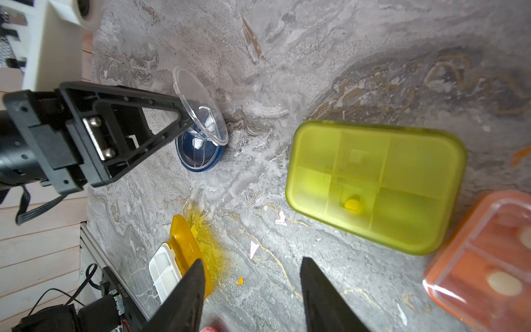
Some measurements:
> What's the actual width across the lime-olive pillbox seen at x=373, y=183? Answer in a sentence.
The width of the lime-olive pillbox seen at x=373, y=183 is 6.9 centimetres.
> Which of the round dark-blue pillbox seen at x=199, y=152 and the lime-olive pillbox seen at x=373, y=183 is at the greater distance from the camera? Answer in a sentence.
Comparing how far the round dark-blue pillbox seen at x=199, y=152 and the lime-olive pillbox seen at x=373, y=183 are from the camera, the farther is the round dark-blue pillbox.
